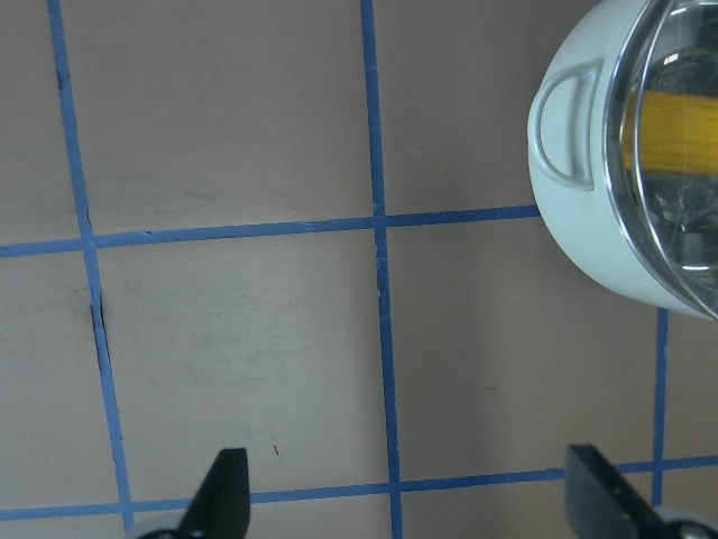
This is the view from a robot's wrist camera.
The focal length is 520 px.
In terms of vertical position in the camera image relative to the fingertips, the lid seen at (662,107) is further up.
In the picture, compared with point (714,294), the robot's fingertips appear lower.
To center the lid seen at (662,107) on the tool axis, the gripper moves 0.179 meters to the right and 0.143 meters up.
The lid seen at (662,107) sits 0.294 meters from the gripper's fingertips.
